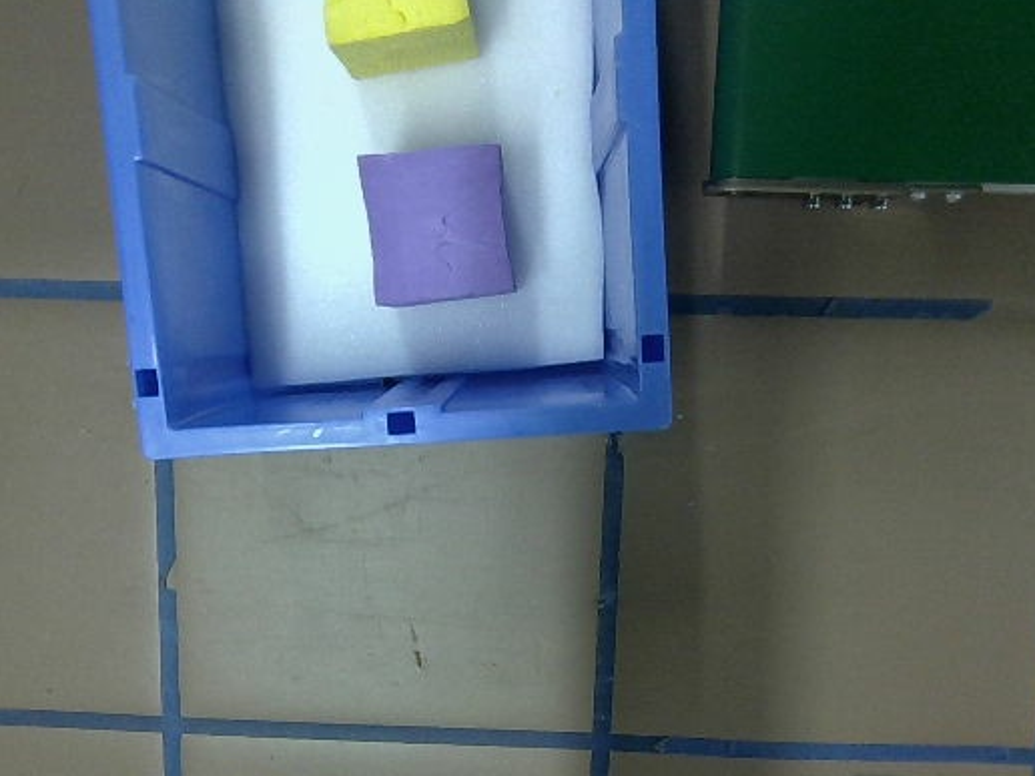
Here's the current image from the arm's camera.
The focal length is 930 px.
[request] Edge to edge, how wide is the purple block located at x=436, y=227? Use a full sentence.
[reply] The purple block located at x=436, y=227 has a width of 5.6 cm.
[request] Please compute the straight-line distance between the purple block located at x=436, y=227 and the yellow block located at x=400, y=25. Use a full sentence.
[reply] The yellow block located at x=400, y=25 lies at a distance from the purple block located at x=436, y=227 of about 8.0 cm.
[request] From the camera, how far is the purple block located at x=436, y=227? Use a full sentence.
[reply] The distance from the camera to the purple block located at x=436, y=227 is 38.3 cm.
